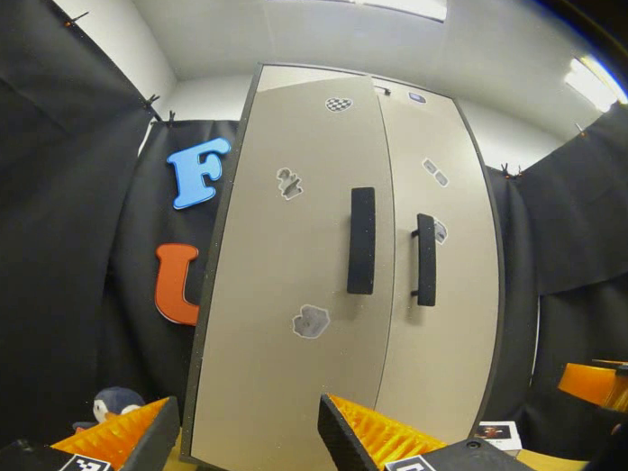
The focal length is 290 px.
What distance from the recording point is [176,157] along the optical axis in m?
1.121

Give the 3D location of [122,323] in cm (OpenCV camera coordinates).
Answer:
(-64.0, 32.8, 76.8)

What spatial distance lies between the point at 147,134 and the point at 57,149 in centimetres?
63.5

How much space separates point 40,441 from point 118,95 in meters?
1.424

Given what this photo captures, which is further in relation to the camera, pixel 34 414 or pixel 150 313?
pixel 150 313

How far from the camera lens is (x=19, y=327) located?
1.223ft

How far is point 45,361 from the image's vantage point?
424 millimetres

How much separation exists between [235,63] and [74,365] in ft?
8.916

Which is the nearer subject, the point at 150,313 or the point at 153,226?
the point at 150,313

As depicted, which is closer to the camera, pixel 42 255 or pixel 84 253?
pixel 42 255

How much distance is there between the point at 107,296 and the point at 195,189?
1.902ft

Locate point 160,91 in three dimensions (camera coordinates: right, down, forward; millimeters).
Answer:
(-1168, -1446, 1894)

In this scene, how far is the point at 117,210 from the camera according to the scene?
880mm

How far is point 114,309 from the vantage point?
0.771 meters

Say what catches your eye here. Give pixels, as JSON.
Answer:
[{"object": "small card", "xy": [498, 433]}, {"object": "penguin toy", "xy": [115, 404]}, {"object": "tall pale cabinet", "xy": [348, 287]}]

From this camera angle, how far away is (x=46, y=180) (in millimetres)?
524

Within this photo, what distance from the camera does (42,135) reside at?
19.29 inches

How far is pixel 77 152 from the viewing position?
2.157 feet
